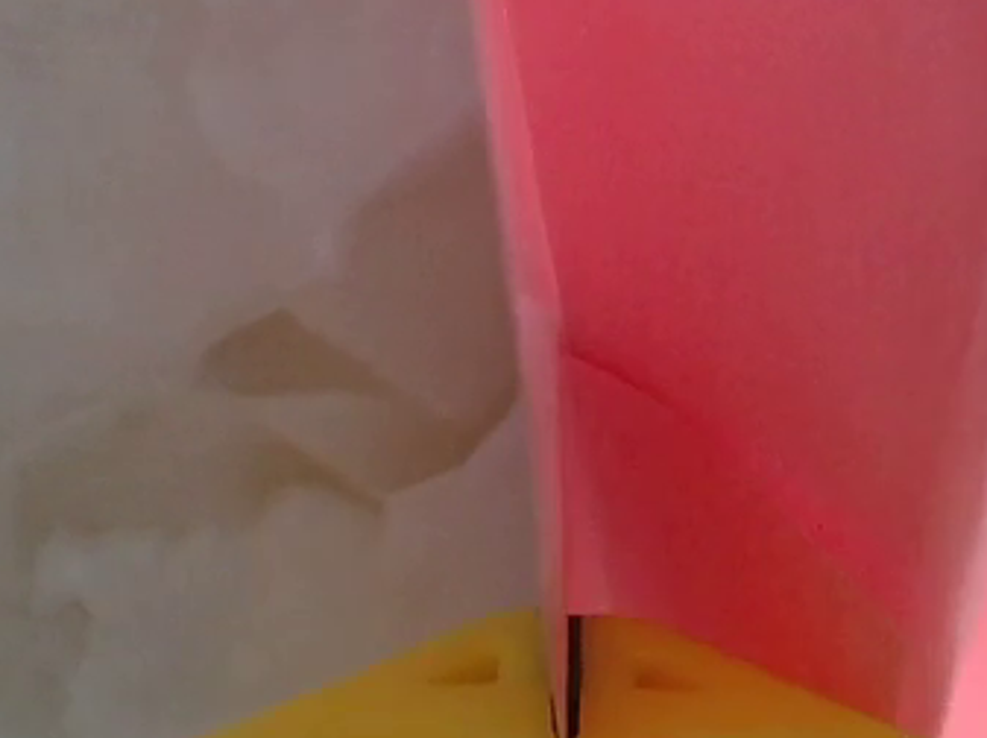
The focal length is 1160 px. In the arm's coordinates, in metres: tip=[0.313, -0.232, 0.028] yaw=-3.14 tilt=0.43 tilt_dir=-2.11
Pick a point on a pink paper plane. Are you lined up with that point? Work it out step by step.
Pink paper plane: pixel (815, 127)
Spot straight below the gripper: (535, 607)
Error right in the picture ~ 0.027 m
Error up in the picture ~ 0.045 m
Picture right, in the arm's axes = (cos(yaw), sin(yaw)) = (cos(-3.14), sin(-3.14)) = (-1.000, -0.002)
Picture up, in the arm's axes = (-sin(yaw), cos(yaw)) = (0.002, -1.000)
Move = error right * picture right + error up * picture up = 0.027 * (-1.000, -0.002) + 0.045 * (0.002, -1.000) = (-0.027, -0.045) m
Target = tip + move = (0.313, -0.232) + (-0.027, -0.045) = (0.286, -0.277) m
Length of the move = sqrt((-0.027)**2 + (-0.045)**2) = 0.052 m
Lined up (within 0.02 m)? 0.052 >= 0.02, so no
